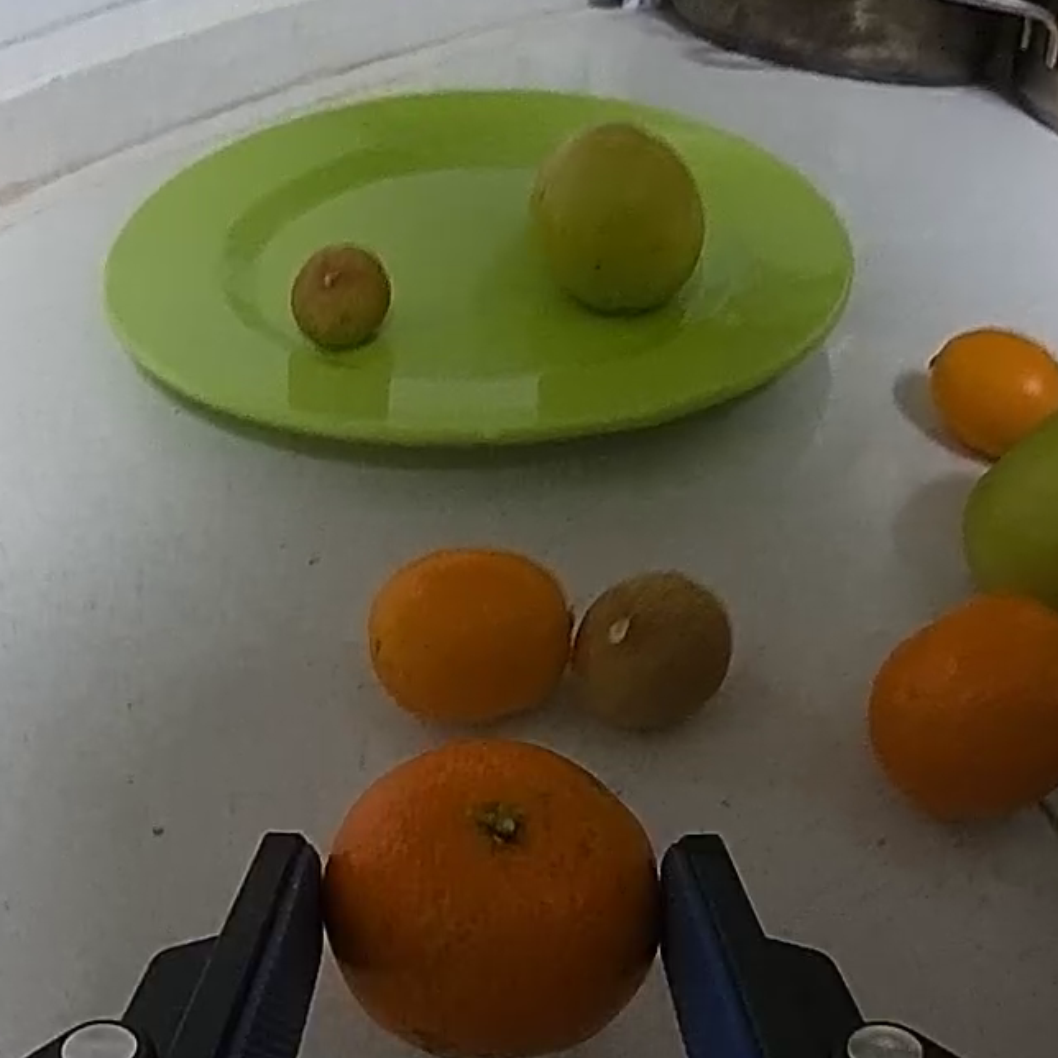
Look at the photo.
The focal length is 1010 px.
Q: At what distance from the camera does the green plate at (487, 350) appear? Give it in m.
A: It's roughly 0.260 m from the lens.
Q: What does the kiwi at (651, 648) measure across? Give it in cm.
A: It measures about 2.8 cm.
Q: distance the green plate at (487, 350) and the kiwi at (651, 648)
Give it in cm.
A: 11.9 cm or so.
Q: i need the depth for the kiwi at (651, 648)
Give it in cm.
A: Around 17.1 cm.
